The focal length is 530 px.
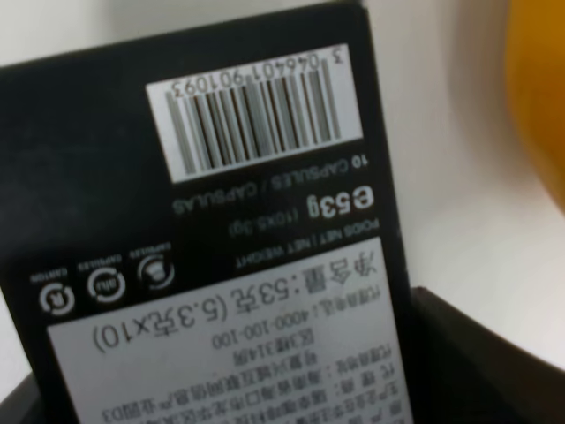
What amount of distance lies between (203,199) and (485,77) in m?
0.08

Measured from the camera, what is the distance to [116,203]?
7.4cm

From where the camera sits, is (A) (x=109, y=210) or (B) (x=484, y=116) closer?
(A) (x=109, y=210)

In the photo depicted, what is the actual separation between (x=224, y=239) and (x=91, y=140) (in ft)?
0.07

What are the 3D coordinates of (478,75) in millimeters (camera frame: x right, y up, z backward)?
(45, 32, -123)

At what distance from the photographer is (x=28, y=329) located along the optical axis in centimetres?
7.5

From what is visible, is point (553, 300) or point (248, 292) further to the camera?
point (553, 300)

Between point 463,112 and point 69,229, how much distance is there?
0.09 m

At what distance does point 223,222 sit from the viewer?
0.253 ft

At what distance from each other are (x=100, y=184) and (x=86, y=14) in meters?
0.06

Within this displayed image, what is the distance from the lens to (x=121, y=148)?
7.3 cm

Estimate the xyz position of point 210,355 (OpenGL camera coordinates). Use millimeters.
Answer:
(-11, -21, -80)

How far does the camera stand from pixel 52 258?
0.242 feet

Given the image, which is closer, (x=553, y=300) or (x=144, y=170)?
(x=144, y=170)

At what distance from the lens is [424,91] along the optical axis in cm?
12.3

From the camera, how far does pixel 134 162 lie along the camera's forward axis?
0.07 meters

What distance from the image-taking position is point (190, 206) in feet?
0.25

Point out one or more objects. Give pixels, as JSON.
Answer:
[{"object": "carton", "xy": [247, 222]}]
